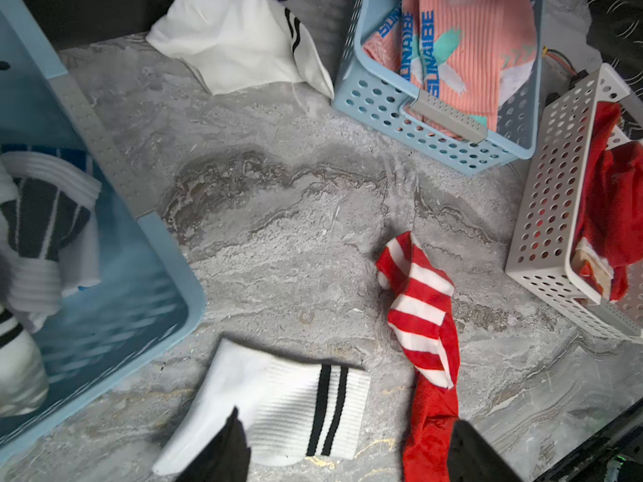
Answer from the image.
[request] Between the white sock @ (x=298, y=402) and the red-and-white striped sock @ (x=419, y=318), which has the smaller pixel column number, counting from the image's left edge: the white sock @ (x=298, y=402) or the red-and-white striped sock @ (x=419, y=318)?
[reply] the white sock
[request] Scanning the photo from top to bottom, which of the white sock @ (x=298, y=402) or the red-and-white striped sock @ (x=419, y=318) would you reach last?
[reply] the white sock
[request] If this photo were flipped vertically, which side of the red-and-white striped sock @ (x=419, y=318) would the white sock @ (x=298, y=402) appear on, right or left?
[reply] left
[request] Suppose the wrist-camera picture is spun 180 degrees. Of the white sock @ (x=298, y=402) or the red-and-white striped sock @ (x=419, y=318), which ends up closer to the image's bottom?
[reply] the red-and-white striped sock
